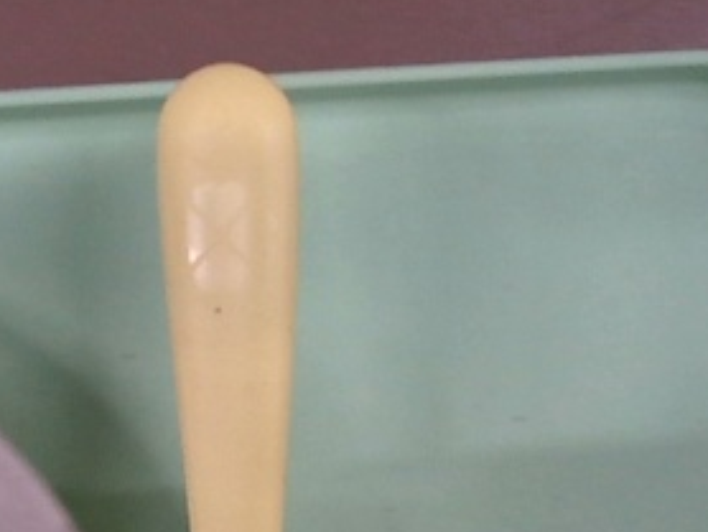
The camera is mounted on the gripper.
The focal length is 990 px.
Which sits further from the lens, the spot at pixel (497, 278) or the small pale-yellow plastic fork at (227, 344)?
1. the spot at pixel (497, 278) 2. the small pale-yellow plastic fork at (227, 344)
1
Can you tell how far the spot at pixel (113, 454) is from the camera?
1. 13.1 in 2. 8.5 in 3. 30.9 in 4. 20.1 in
2
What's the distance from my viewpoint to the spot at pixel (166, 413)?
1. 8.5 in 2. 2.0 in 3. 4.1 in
1
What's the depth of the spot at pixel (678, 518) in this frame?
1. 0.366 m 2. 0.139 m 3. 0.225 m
3
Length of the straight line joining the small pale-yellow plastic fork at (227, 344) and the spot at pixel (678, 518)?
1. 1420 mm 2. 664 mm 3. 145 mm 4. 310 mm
3
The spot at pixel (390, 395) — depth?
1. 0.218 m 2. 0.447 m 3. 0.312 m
1
